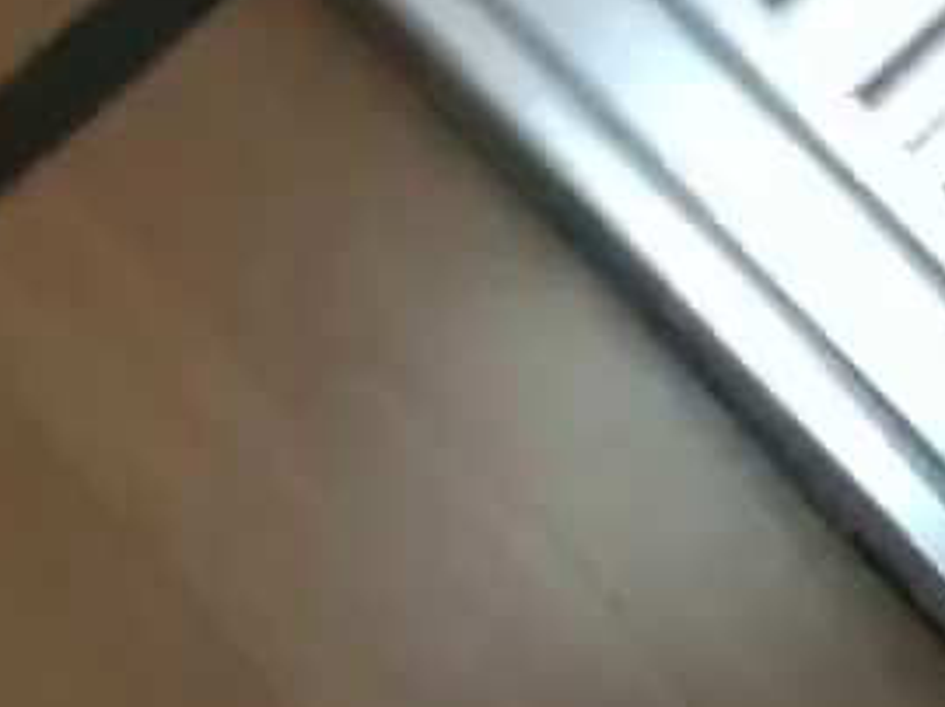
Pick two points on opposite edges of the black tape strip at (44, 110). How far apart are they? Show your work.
True size ≈ 2.3 cm
Edges: (11, 73), (69, 139)
Size in pixels = √((69 - 11)² + (139 - 73)²) = 88 px
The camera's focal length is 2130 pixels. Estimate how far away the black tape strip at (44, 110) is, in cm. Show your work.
Distance from the camera = focal length · true size / size in pixels = 2130 · 2.3 / 88 = 55.7 cm
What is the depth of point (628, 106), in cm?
48.1
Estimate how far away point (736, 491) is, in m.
0.53
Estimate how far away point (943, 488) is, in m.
0.47
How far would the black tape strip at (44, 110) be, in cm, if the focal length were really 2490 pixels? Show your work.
Distance from the camera = focal length · true size / size in pixels = 2490 · 2.3 / 88 = 65.1 cm
